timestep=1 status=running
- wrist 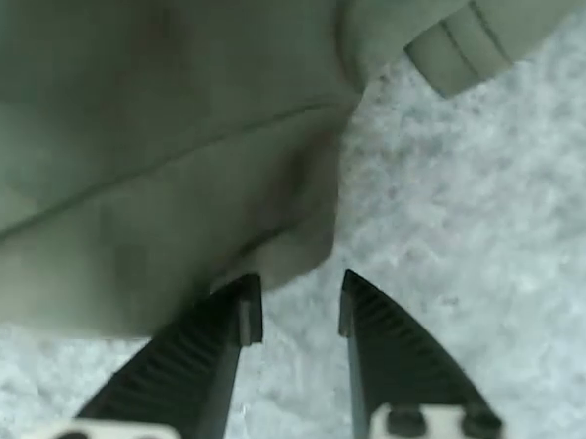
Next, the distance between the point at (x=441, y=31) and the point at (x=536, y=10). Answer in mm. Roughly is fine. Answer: 24 mm
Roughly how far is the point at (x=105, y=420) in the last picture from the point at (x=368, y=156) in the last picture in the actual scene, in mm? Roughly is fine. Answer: 94 mm
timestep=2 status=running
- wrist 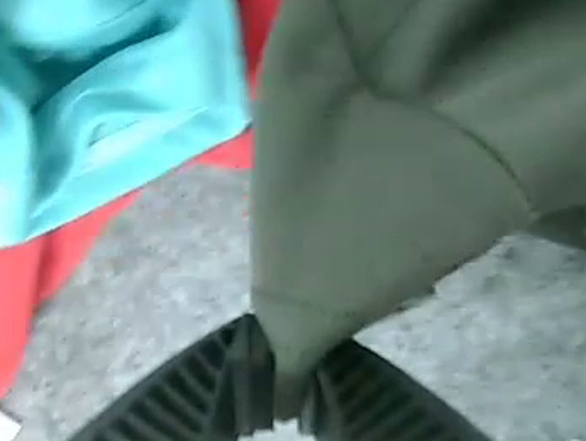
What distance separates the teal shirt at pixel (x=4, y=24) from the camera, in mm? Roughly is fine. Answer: 177 mm
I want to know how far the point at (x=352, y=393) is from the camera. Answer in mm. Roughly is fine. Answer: 113 mm
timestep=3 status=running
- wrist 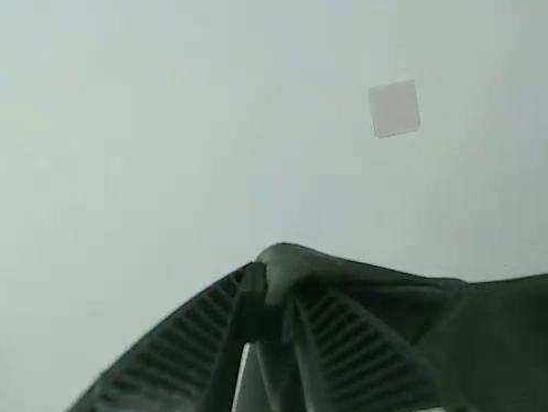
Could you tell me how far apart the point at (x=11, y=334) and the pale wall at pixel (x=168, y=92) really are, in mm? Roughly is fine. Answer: 312 mm
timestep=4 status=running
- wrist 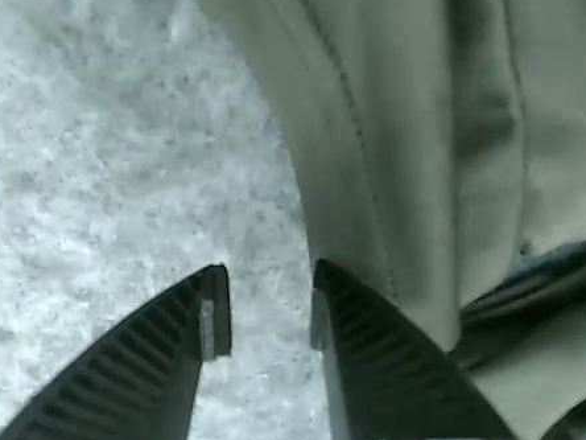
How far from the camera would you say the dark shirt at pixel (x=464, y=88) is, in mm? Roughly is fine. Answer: 121 mm
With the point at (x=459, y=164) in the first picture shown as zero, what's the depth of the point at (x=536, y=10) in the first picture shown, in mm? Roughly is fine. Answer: -21 mm
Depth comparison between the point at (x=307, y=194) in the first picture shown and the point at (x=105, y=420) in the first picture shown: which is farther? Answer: the point at (x=307, y=194) in the first picture shown
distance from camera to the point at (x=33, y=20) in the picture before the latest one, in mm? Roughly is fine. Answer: 504 mm
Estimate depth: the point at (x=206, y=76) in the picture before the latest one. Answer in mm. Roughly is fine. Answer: 525 mm
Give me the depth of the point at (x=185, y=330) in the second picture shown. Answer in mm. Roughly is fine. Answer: 240 mm
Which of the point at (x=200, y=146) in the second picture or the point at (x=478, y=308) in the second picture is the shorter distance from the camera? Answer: the point at (x=200, y=146) in the second picture
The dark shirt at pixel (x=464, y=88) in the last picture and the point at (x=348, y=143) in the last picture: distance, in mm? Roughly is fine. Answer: 26 mm
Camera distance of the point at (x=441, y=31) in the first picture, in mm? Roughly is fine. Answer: 116 mm
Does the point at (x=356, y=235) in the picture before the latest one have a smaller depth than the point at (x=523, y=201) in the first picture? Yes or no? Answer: no
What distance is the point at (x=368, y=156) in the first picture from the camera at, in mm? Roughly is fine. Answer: 133 mm
